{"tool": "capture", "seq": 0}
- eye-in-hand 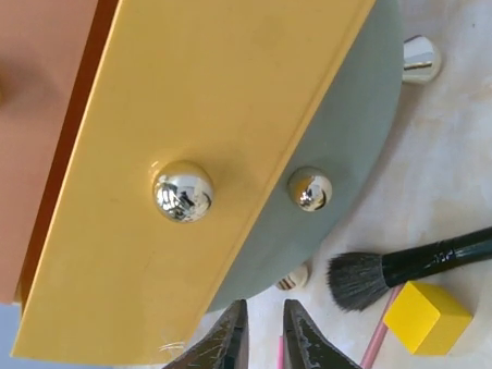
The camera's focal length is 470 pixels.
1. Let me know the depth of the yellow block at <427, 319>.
21.3 cm.
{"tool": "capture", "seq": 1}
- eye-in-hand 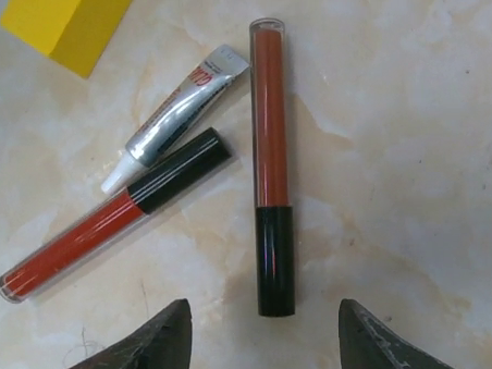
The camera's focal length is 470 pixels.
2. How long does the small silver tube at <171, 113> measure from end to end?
7.1 cm.
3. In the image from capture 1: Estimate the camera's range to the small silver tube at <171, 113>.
17.0 cm.
